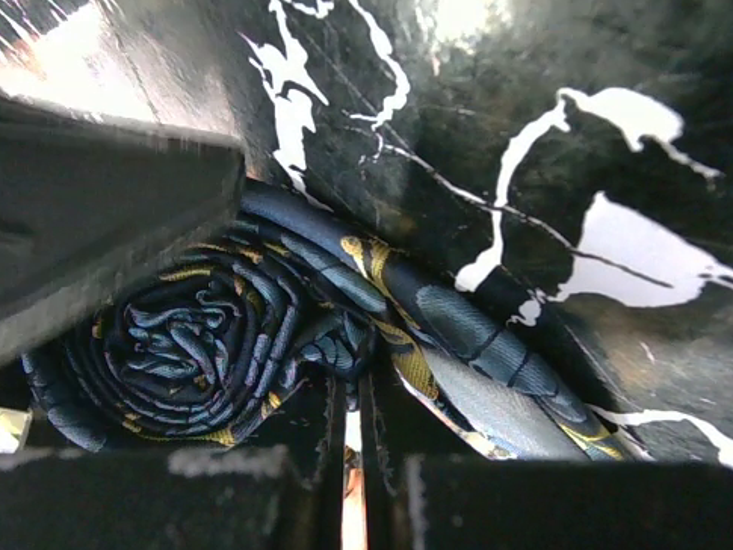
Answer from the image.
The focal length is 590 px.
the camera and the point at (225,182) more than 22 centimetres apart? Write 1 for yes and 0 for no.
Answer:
0
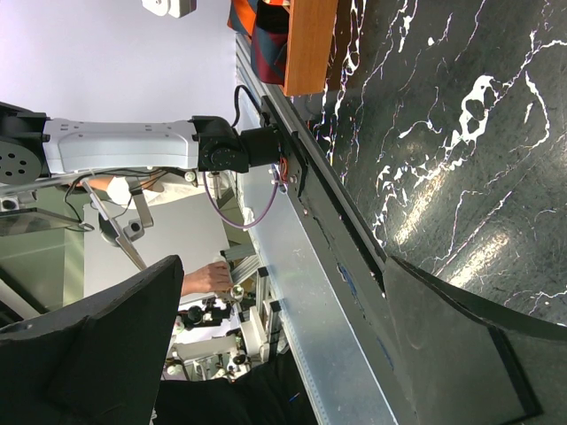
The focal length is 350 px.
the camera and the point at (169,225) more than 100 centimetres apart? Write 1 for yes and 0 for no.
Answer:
1
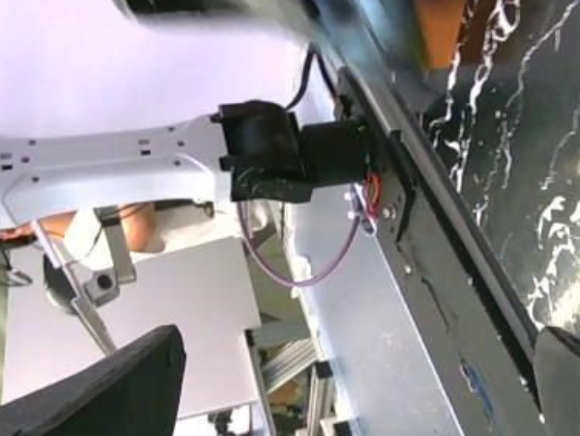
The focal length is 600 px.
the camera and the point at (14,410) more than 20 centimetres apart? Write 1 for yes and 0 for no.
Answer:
0
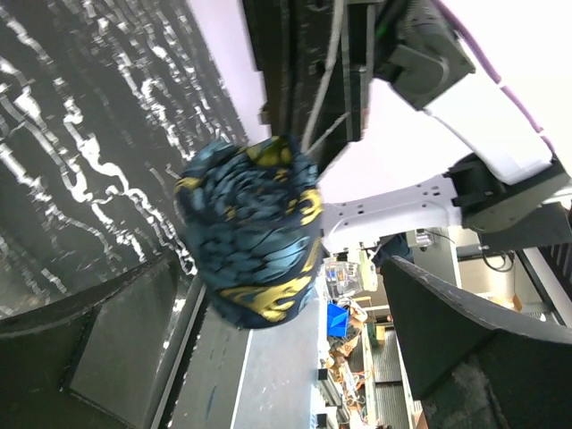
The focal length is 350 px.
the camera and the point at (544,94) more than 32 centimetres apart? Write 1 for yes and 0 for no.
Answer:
1
